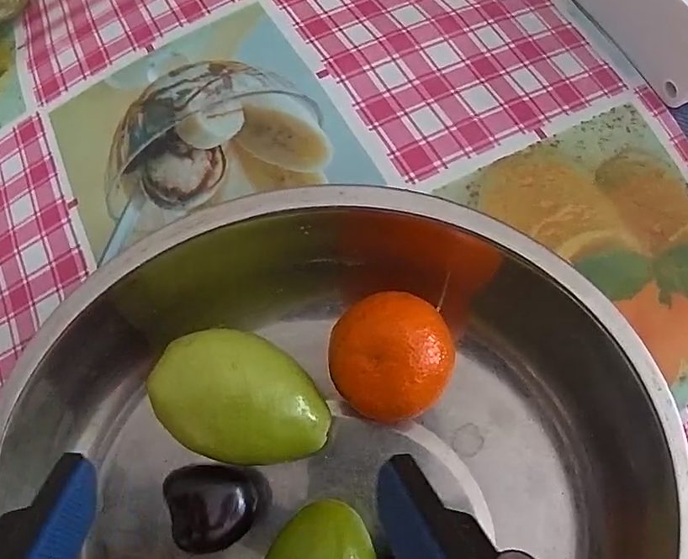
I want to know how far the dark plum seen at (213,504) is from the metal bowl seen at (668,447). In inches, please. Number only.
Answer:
5.4
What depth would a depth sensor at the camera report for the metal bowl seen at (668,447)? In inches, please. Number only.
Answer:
4.9
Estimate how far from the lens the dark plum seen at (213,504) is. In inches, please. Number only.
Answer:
5.5
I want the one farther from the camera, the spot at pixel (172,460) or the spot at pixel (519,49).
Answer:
spot at pixel (519,49)
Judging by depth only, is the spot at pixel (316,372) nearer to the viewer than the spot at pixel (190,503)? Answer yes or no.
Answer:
no
